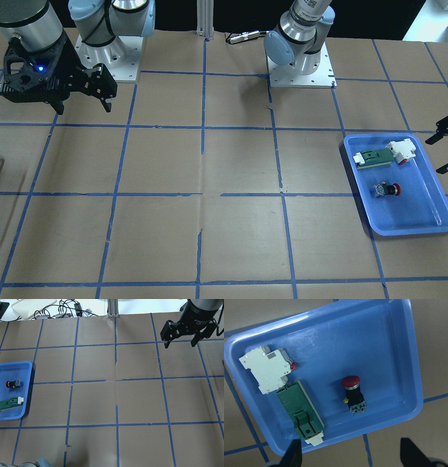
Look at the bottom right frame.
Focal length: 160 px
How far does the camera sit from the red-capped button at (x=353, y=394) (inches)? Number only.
12.4

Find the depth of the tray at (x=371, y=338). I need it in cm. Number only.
31.7

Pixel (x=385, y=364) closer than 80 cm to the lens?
Yes.

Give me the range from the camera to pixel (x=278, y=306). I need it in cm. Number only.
28.2

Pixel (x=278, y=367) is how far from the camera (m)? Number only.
0.280

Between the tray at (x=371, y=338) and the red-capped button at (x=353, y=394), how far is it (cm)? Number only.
11.6

